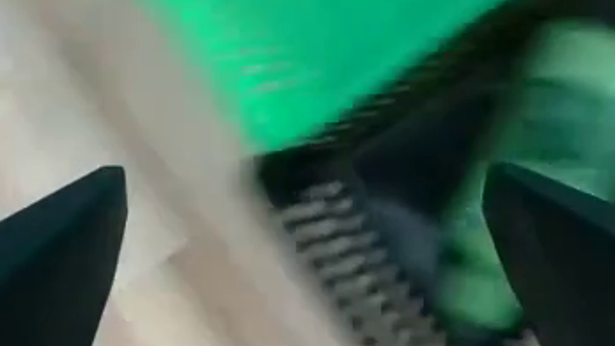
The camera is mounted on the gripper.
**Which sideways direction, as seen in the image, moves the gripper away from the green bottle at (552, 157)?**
left

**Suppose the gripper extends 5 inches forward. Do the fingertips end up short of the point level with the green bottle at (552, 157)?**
no

